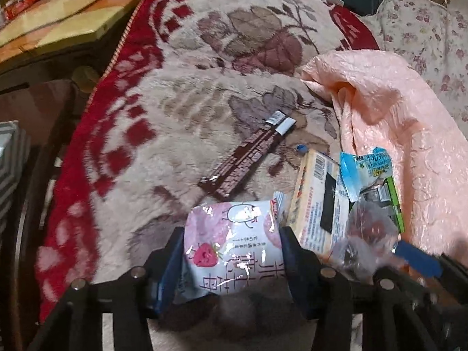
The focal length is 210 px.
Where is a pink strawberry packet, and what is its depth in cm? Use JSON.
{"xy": [231, 243], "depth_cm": 10.4}
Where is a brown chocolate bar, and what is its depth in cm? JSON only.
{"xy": [245, 154], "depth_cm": 18.0}
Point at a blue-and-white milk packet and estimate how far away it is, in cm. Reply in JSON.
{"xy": [366, 171], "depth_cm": 17.4}
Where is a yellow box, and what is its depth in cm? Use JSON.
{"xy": [313, 202], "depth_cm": 16.0}
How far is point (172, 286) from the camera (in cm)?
8.1
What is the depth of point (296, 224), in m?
0.146
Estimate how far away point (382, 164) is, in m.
0.178
